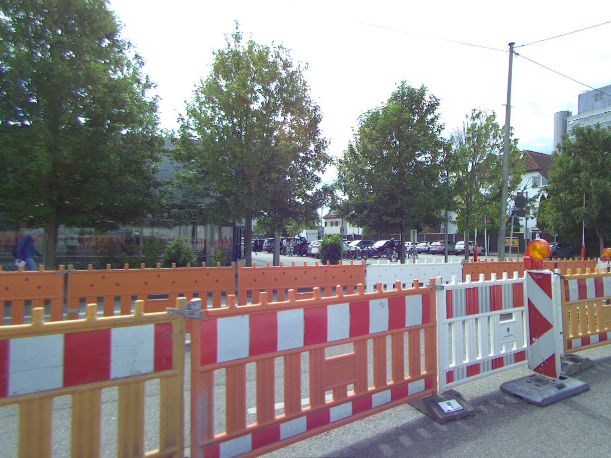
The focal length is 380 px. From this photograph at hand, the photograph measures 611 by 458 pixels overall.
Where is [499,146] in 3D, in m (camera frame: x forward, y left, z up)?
(18.00, -9.53, 3.89)

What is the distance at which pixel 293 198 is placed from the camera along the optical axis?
1392cm

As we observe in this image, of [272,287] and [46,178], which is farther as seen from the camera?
[46,178]

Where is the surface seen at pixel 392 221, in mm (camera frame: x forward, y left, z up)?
(16777, -3947, 347)

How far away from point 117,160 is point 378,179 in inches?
372

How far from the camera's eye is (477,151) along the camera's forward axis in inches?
748

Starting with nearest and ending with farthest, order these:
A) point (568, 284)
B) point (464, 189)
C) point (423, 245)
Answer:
1. point (568, 284)
2. point (464, 189)
3. point (423, 245)

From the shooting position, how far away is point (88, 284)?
16.7 ft

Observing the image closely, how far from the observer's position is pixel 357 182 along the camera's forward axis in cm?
1761

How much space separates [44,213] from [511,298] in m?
13.8

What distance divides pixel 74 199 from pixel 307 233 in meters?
59.0

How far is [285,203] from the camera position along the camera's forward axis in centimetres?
1288

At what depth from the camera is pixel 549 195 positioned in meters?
30.3

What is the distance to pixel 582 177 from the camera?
27274mm

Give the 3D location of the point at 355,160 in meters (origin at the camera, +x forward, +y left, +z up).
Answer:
(17.56, -2.38, 3.10)

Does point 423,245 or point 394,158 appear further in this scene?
point 423,245

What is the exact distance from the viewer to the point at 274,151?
41.5ft

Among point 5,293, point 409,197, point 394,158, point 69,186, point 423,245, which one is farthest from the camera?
point 423,245

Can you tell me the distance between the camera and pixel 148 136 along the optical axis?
39.8 ft

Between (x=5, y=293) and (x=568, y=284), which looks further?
(x=5, y=293)

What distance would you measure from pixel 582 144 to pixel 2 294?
125 feet

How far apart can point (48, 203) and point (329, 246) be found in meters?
11.4

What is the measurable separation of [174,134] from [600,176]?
2961 cm
